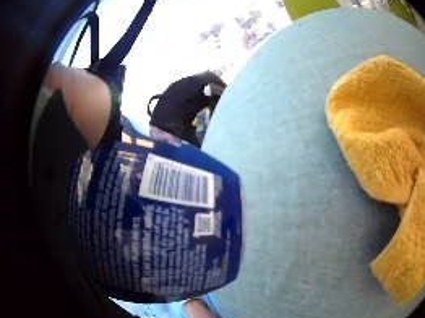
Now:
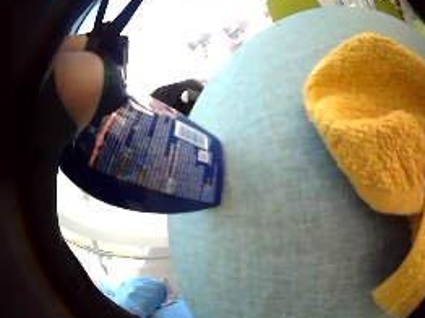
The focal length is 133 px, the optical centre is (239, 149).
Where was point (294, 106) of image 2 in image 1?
[317, 112]
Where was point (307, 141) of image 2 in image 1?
[326, 143]
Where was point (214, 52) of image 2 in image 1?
[228, 43]
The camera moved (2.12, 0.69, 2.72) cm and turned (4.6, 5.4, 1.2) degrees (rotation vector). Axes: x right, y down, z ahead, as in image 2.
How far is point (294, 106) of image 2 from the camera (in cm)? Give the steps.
Same point in image 1: (317, 112)
Lens distortion: too large to triangulate
Estimated depth ~ 10.9 cm
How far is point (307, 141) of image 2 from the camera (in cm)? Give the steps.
Same point in image 1: (326, 143)
Lens distortion: too large to triangulate
Estimated depth ~ 9.1 cm
